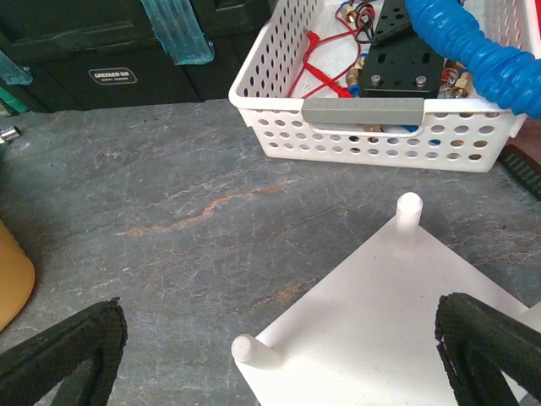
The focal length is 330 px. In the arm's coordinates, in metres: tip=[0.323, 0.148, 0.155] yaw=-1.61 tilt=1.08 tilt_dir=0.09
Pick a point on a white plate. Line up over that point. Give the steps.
White plate: pixel (397, 321)
Where the gripper would land: (321, 372)
Gap right in the image ≈ 0.050 m
Gap up in the image ≈ 0.028 m
Image right, in the arm's axes = (cos(yaw), sin(yaw)) = (cos(-1.61), sin(-1.61)) = (-0.039, -0.999)
Image up, in the arm's axes = (-sin(yaw), cos(yaw)) = (0.999, -0.039)
Move = gap right * image right + gap up * image up = 0.050 * (-0.039, -0.999) + 0.028 * (0.999, -0.039) = (0.026, -0.051) m
New position = tip + move = (0.323, 0.148) + (0.026, -0.051) = (0.349, 0.097) m
Distance to move = sqrt(0.026^2 + (-0.051)^2) = 0.057 m
Already lined up (within 0.02 m)? 0.057 >= 0.02, so no
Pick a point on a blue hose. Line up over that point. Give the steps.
Blue hose: pixel (473, 51)
Where the gripper would land: (321, 372)
Gap right in the image ≈ 0.109 m
Gap up in the image ≈ 0.149 m
Image right, in the arm's axes = (cos(yaw), sin(yaw)) = (cos(-1.61), sin(-1.61)) = (-0.039, -0.999)
Image up, in the arm's axes = (-sin(yaw), cos(yaw)) = (0.999, -0.039)
Move = gap right * image right + gap up * image up = 0.109 * (-0.039, -0.999) + 0.149 * (0.999, -0.039) = (0.145, -0.115) m
New position = tip + move = (0.323, 0.148) + (0.145, -0.115) = (0.468, 0.033) m
Distance to move = sqrt(0.145^2 + (-0.115)^2) = 0.185 m
Already lined up (within 0.02 m)? 0.185 >= 0.02, so no
